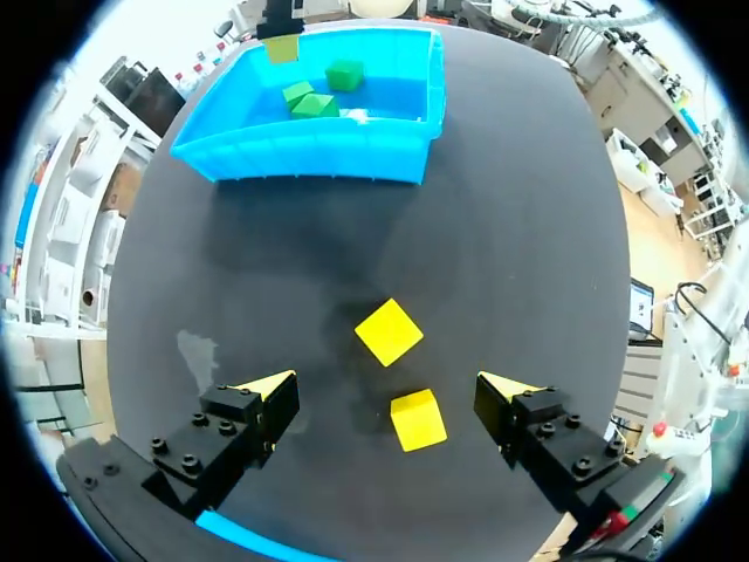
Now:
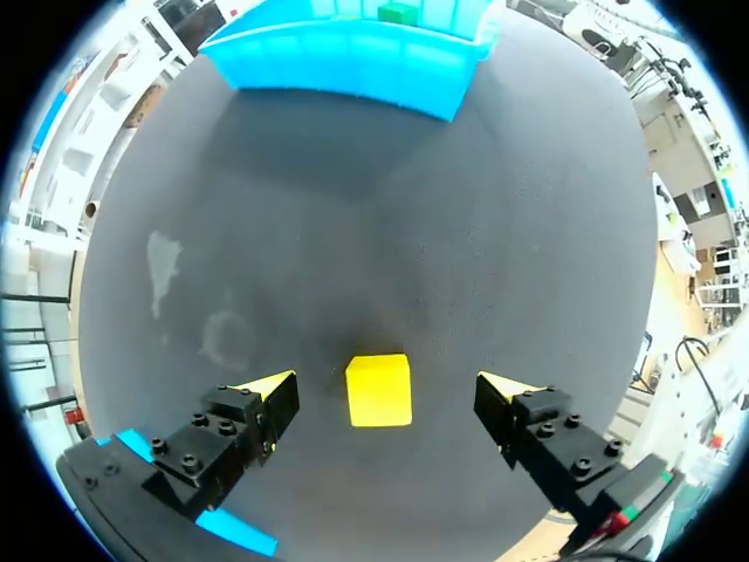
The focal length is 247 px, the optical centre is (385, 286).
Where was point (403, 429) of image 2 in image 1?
[441, 443]
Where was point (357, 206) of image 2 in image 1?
[362, 283]
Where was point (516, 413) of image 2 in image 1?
on the gripper
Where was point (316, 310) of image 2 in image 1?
[352, 373]
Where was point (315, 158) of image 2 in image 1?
[314, 246]
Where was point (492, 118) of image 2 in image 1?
[453, 166]
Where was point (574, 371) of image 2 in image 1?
[568, 362]
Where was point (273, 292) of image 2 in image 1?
[312, 367]
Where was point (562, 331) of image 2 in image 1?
[550, 334]
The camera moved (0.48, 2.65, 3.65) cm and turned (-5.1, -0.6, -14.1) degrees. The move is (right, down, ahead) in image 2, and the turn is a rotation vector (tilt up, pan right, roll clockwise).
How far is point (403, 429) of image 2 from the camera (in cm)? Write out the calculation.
In image 1: (441, 443)
Lens distortion: too large to triangulate
Depth ≈ 13.5 cm
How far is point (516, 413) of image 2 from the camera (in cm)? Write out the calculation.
In image 1: it moves with the camera, so can't triangulate
Depth ≈ 6.7 cm
